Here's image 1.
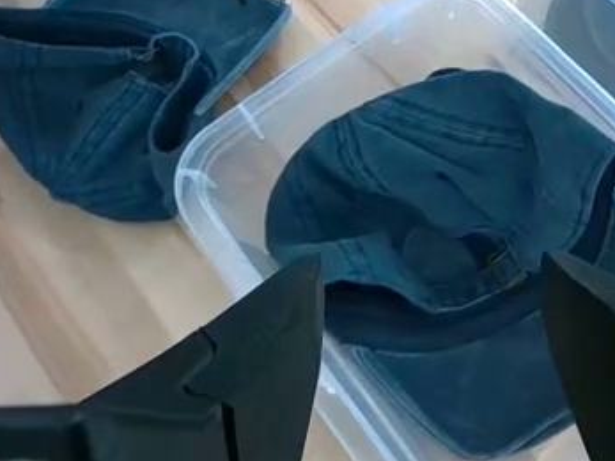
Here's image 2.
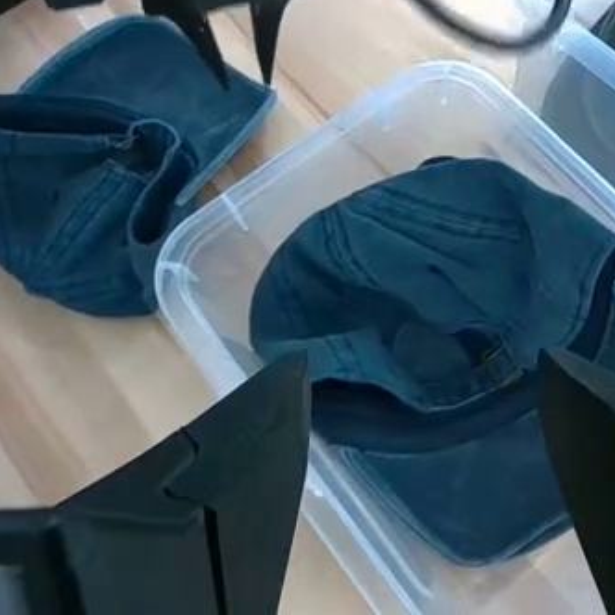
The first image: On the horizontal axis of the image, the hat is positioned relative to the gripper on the right.
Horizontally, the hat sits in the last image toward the right.
